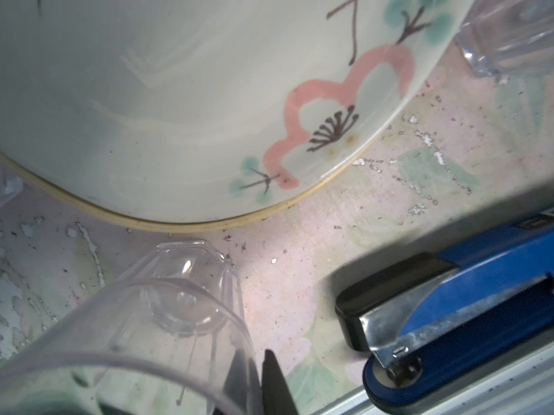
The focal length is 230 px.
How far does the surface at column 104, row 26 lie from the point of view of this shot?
About 86 millimeters.

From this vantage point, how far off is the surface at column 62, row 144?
About 89 millimeters.

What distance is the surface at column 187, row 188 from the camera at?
About 95 millimeters.

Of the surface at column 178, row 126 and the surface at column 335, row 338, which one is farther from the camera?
The surface at column 335, row 338.

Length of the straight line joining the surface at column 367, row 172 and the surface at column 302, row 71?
About 66 millimeters.

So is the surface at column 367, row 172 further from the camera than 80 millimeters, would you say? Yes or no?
Yes.

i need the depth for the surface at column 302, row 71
About 91 millimeters.

